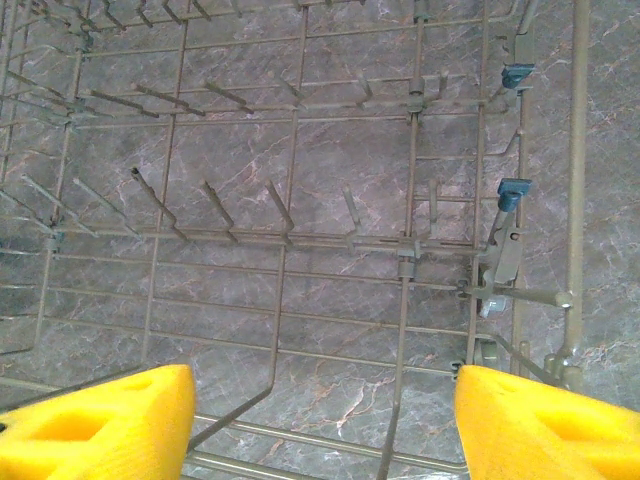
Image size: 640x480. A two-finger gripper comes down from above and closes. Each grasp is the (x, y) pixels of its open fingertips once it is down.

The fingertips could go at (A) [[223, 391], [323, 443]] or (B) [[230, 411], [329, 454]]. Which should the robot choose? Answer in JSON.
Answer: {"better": "B", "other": "slips"}

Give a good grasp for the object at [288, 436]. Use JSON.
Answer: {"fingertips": [[237, 396], [310, 467]]}

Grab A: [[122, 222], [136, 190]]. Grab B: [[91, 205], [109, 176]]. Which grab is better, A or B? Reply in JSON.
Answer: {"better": "B", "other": "misses"}

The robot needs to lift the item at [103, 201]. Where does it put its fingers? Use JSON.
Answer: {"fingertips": [[92, 207], [107, 176]]}

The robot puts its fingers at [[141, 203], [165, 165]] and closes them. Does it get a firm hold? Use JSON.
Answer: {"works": true}

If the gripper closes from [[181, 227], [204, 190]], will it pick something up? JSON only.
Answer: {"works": false, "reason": "misses"}

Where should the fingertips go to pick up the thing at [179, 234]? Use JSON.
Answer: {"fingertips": [[153, 210], [174, 172]]}

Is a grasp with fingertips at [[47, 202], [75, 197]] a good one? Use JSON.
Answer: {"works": true}

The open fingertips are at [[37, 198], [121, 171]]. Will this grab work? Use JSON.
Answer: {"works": false, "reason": "blocked"}

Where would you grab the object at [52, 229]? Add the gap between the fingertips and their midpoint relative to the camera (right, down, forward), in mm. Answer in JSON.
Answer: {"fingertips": [[24, 240], [95, 203]], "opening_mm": 86, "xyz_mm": [-245, -13, 359]}

